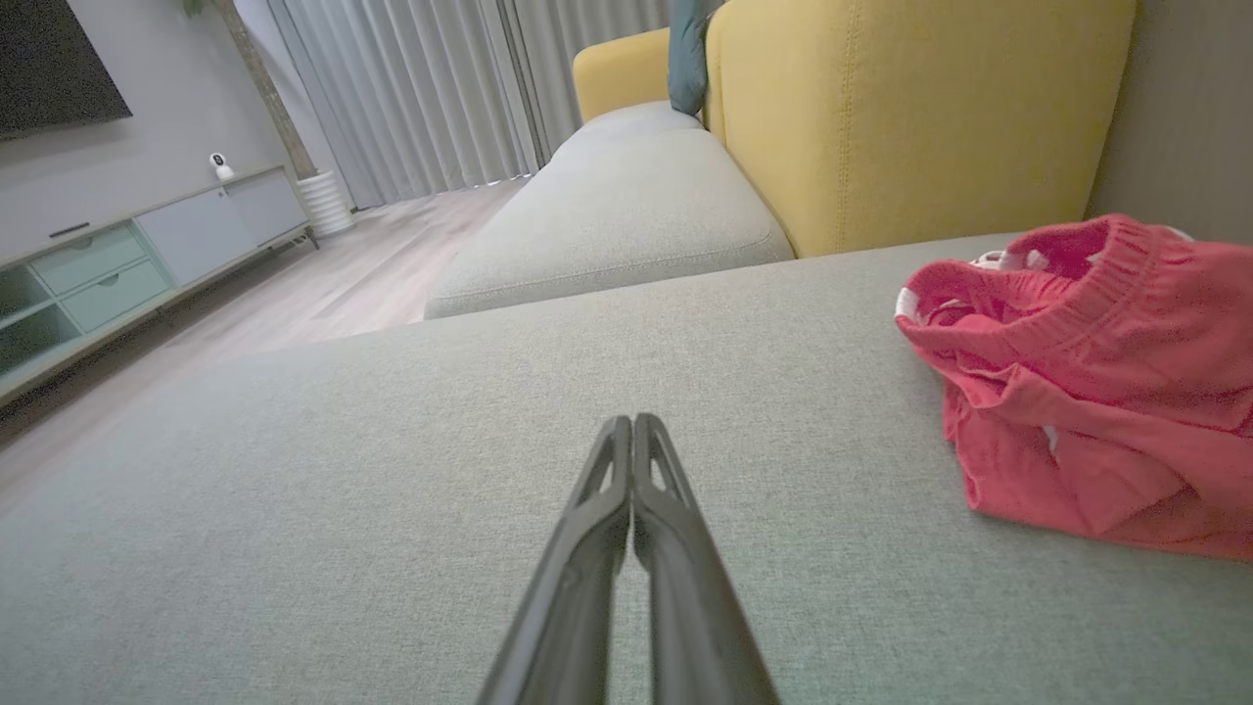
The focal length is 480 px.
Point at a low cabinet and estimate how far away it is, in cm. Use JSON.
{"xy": [118, 264], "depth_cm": 180.9}
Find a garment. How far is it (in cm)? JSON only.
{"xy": [1087, 382], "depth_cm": 16.8}
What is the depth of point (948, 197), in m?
0.524
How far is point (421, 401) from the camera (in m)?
0.357
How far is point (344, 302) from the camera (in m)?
1.921
